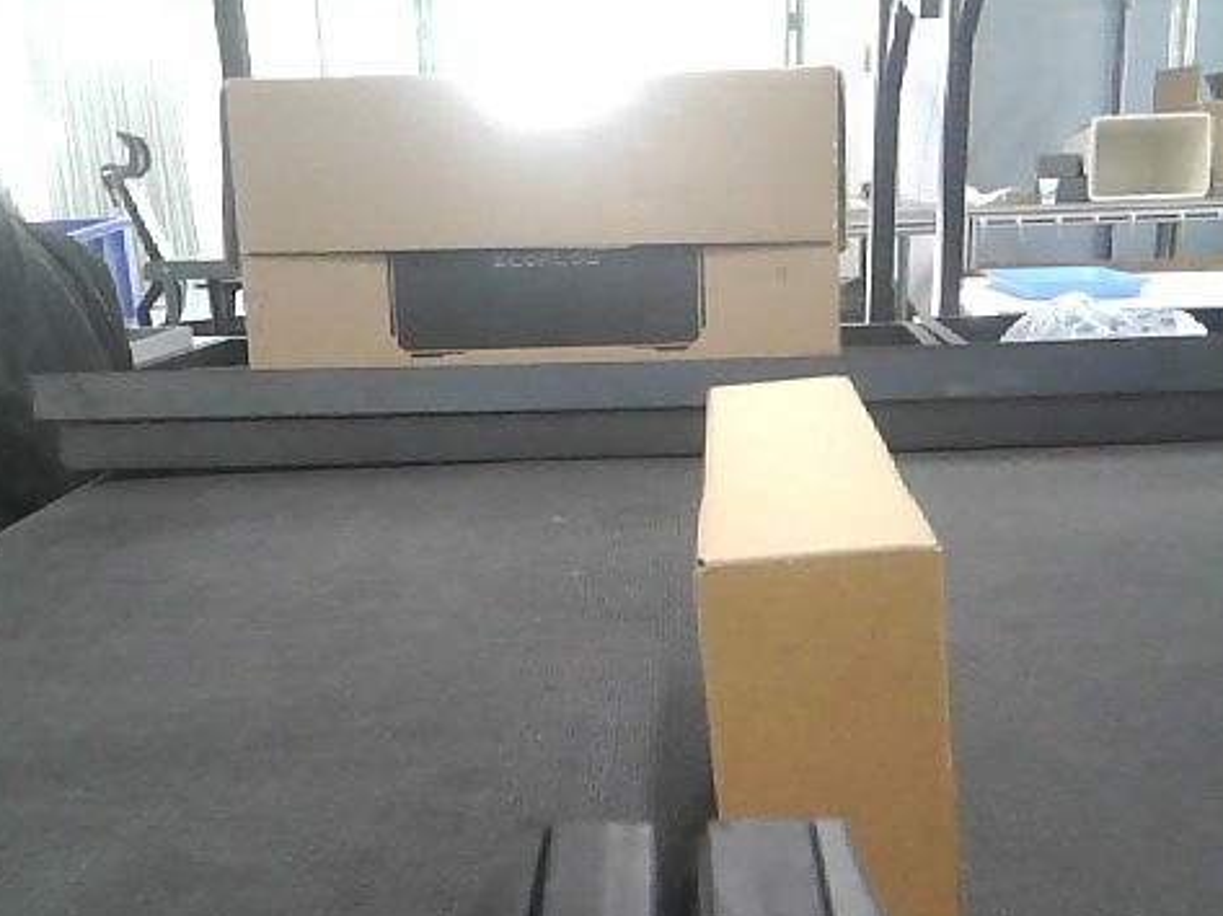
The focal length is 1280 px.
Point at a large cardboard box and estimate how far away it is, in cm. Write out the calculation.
Location: (536, 216)
Opposite edges: (238, 225), (840, 212)
Span in the image = √((840 - 238)² + (225 - 212)²) = 602 px
Physical span ≈ 47.1 cm
Depth = focal length · physical span / span in the image = 1280 · 47.1 / 602 = 100.1 cm
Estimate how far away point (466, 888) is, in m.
0.436
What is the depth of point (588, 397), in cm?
101.7
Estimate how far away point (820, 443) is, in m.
0.378
